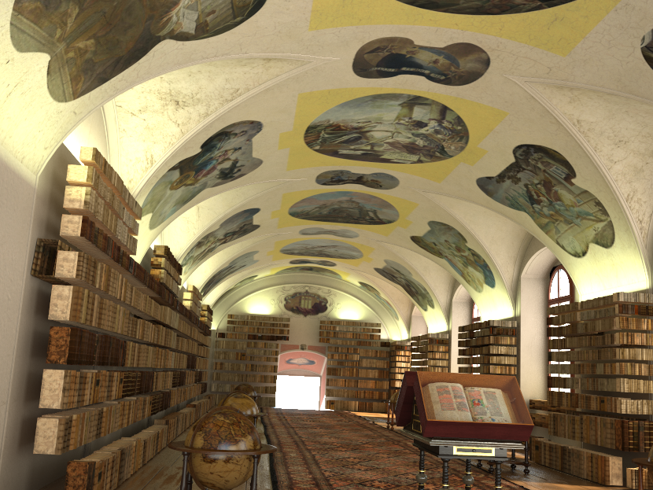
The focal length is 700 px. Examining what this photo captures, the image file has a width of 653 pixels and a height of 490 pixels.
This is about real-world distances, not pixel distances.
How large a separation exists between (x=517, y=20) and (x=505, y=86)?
88.6 inches

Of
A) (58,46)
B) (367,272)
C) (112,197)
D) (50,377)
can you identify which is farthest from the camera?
(367,272)

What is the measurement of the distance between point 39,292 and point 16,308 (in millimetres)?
1170

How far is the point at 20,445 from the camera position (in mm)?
9342

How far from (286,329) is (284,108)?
25804 mm

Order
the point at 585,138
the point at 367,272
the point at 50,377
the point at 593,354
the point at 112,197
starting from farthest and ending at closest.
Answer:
the point at 367,272 → the point at 593,354 → the point at 585,138 → the point at 112,197 → the point at 50,377

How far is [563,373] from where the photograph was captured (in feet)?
53.8

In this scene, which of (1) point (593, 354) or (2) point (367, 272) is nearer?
(1) point (593, 354)

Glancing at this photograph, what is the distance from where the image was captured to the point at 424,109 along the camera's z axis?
48.3 feet

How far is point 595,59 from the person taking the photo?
36.6ft

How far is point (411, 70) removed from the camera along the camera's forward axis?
1292 centimetres

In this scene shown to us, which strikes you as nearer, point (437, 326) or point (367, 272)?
point (437, 326)

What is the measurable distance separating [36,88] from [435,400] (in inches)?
227

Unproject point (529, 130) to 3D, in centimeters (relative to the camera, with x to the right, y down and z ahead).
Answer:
(417, -234, 1427)

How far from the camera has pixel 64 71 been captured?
823cm

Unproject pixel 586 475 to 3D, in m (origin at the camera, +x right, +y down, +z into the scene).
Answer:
(5.36, 4.75, 14.26)

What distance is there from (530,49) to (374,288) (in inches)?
1048

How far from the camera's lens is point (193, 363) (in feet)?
88.6

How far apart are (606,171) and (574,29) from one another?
4250mm

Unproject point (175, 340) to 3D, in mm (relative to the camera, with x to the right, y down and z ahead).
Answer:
(-4445, 2835, 20634)

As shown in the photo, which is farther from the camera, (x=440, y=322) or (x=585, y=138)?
(x=440, y=322)

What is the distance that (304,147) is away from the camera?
55.8ft

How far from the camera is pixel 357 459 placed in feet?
51.2
